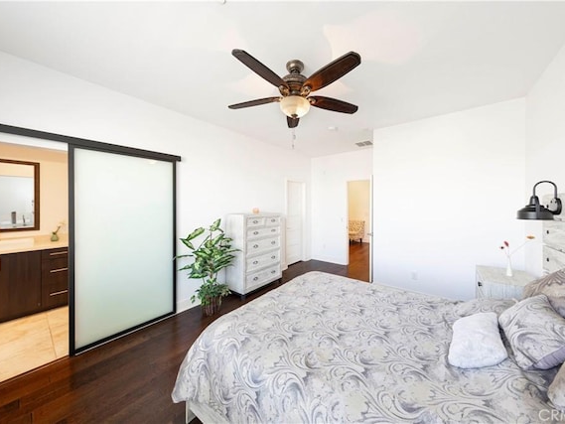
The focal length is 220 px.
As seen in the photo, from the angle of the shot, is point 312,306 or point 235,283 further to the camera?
point 235,283

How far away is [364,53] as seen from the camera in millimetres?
1800

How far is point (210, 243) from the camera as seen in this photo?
3.10 meters

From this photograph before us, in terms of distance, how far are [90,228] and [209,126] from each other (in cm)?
205

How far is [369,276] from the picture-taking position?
418cm

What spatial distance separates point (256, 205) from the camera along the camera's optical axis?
431cm

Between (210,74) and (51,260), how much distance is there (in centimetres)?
322

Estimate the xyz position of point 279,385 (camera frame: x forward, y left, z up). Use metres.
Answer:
(1.05, 0.01, -0.85)

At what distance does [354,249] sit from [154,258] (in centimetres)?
573

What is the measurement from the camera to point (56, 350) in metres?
2.24

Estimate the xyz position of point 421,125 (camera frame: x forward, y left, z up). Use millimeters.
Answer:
(3196, -2099, 1299)

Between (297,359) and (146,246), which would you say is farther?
(146,246)

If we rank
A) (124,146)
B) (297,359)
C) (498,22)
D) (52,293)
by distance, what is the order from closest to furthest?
(297,359), (498,22), (124,146), (52,293)

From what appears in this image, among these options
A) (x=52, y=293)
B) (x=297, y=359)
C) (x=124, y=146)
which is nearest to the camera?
(x=297, y=359)

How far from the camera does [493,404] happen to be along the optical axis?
2.76ft

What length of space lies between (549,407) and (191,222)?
11.2 ft

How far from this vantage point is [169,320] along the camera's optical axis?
9.34ft

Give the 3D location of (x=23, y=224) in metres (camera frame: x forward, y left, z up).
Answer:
(3.16, 3.69, -0.19)

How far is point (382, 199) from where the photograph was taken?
3.60m

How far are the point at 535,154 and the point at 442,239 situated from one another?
138 centimetres

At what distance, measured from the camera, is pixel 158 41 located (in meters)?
1.71

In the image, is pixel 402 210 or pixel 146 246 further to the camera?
pixel 402 210

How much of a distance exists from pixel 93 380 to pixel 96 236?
51.9 inches
